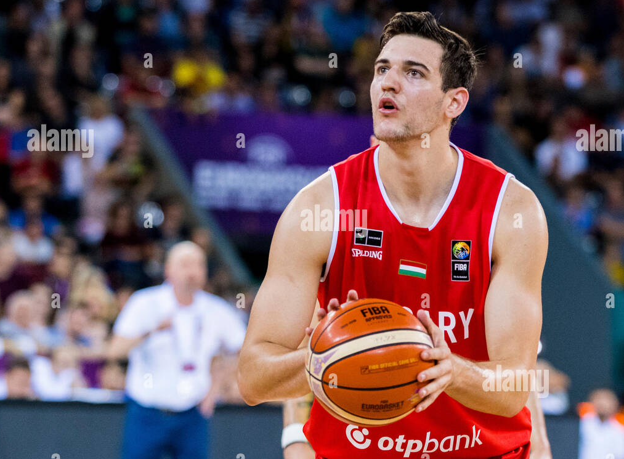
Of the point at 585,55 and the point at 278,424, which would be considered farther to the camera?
the point at 585,55

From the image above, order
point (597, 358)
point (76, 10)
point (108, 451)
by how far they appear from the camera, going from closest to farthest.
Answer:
point (108, 451) < point (597, 358) < point (76, 10)

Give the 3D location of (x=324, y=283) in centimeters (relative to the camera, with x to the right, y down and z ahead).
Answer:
(5, 20, 373)

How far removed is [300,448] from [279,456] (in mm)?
2553

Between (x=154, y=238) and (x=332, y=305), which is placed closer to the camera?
(x=332, y=305)

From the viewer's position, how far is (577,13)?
48.9 feet

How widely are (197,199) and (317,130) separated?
147 cm

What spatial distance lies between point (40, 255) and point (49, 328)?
1070 mm

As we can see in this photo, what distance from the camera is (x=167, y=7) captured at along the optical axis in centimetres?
1263

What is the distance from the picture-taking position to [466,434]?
11.9 feet

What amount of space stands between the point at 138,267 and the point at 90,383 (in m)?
1.75

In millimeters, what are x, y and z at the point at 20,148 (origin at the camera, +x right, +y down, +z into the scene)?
(-2882, -804, 10091)

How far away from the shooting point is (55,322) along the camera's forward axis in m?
8.65

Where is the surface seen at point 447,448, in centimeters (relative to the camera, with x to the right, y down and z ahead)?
(49, 79, 363)

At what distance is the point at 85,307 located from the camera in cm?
856

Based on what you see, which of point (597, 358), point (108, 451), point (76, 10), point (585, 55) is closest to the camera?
point (108, 451)

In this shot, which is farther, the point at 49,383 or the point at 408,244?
the point at 49,383

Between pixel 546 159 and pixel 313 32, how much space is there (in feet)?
10.9

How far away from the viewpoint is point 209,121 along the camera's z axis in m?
10.5

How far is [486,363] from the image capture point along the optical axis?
3.33 meters

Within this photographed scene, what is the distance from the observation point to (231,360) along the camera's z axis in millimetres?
7317

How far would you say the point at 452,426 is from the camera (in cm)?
363

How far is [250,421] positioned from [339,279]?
3.48 meters
